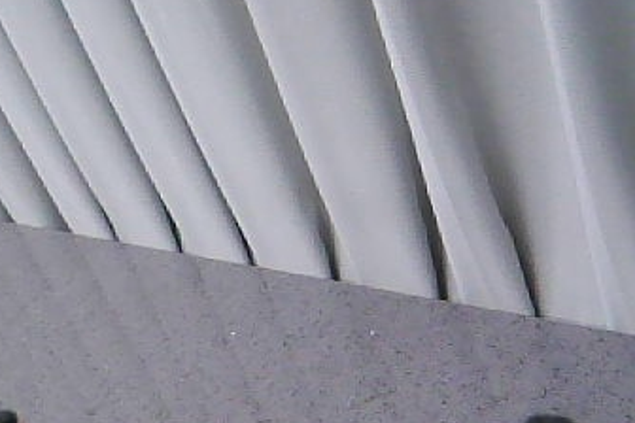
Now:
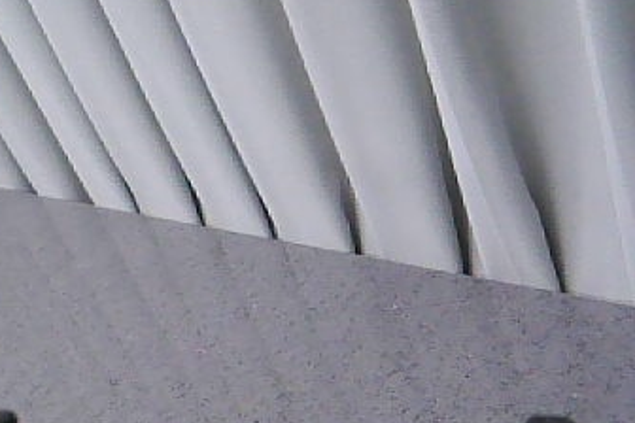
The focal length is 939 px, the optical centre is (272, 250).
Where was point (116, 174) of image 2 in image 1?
[94, 203]
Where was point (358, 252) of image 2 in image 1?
[335, 278]
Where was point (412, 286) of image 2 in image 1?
[389, 311]
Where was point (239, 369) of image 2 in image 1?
[216, 397]
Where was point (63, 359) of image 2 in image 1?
[40, 389]
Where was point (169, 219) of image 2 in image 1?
[146, 247]
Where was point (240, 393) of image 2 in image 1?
[218, 422]
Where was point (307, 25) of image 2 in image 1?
[280, 54]
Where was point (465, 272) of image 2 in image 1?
[441, 297]
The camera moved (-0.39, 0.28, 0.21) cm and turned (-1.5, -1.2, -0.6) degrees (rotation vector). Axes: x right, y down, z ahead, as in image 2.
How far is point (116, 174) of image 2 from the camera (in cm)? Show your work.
In image 1: (94, 203)
Lens distortion: small
Corrected for the turn = (94, 203) rotated by (1.5, 1.2, 0.6) degrees = (115, 177)
Shift in y = 177 − 174 = 3 px, too small to triangulate
Estimated depth ≈ 117.5 cm
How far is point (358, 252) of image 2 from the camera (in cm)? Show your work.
In image 1: (335, 278)
Lens distortion: small
Corrected for the turn = (335, 278) rotated by (1.5, 1.2, 0.6) degrees = (355, 254)
Shift in x = 355 − 358 = -3 px, too small to triangulate
Estimated depth ≈ 93.4 cm
